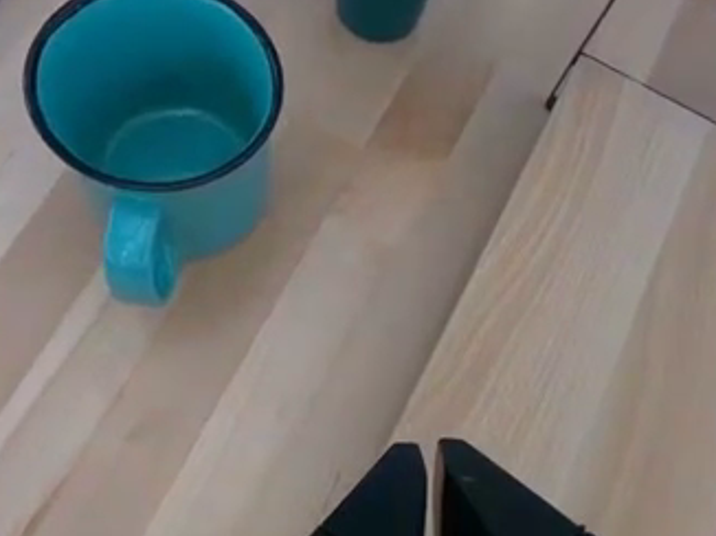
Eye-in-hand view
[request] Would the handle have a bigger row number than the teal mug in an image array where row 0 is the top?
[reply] yes
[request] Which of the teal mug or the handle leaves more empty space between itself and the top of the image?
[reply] the handle
